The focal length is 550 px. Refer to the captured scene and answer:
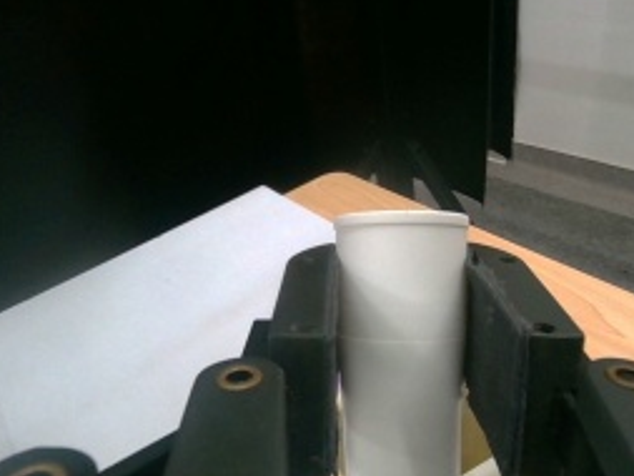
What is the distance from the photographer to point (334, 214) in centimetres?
55.9

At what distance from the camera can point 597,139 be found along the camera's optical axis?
1.562 metres

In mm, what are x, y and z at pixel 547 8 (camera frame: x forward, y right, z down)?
(1511, 650, -645)

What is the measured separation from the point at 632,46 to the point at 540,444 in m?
1.613

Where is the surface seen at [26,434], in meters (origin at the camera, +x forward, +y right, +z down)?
(0.358, -0.187, 0.127)

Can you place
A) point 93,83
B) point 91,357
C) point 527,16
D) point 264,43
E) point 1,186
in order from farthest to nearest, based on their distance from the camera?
point 527,16
point 264,43
point 93,83
point 1,186
point 91,357

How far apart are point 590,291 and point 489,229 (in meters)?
1.173

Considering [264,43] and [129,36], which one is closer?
[129,36]

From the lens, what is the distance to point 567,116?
1.608 meters

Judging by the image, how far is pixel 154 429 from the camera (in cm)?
34.2

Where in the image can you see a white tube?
(399, 336)

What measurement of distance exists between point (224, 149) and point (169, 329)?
23.01 inches

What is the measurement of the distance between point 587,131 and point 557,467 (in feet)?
5.683

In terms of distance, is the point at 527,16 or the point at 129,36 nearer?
the point at 129,36

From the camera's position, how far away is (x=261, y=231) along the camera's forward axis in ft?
1.697

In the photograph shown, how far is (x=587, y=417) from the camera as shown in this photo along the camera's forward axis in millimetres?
63

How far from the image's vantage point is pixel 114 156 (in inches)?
32.24

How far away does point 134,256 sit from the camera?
0.518 meters
